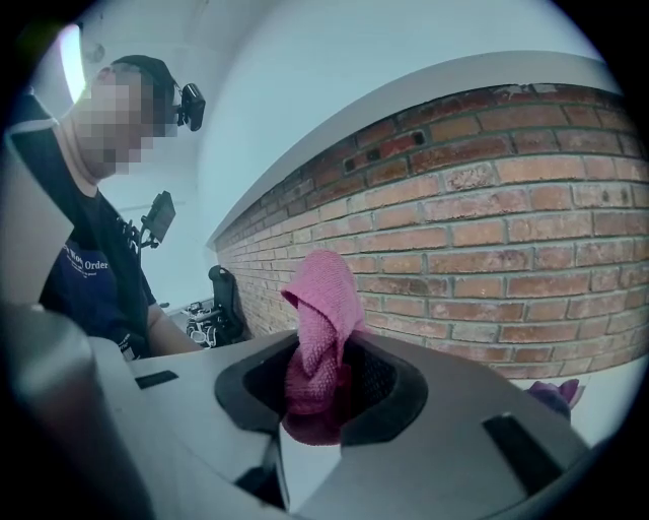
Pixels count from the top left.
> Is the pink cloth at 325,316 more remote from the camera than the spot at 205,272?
Nope
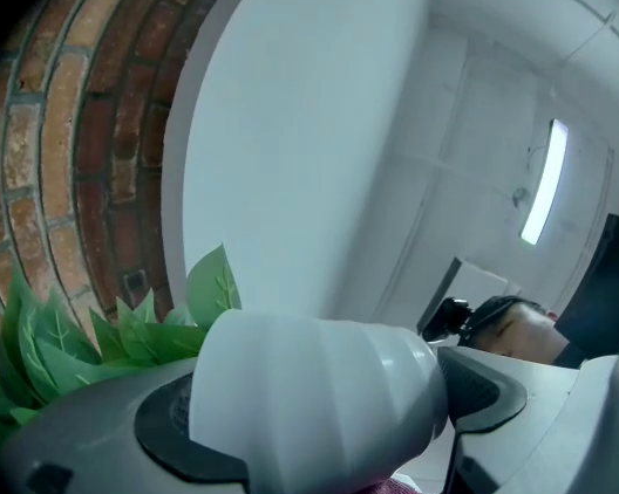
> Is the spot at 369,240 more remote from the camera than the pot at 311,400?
Yep
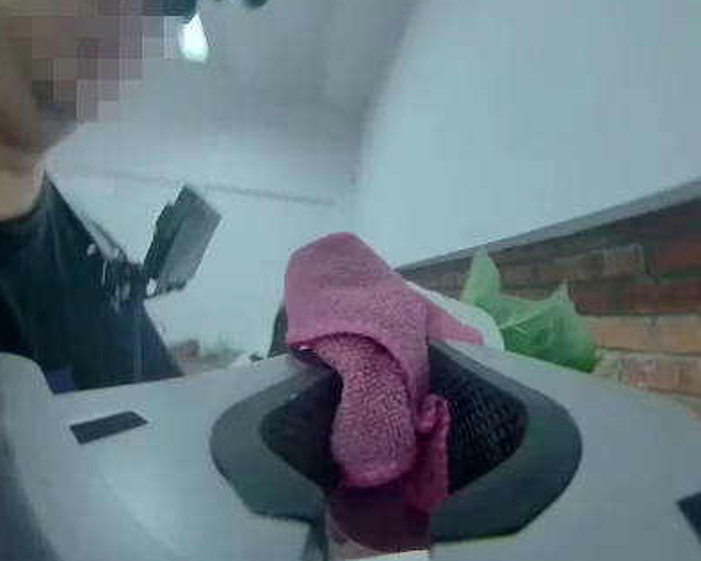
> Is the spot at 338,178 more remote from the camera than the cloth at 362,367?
Yep
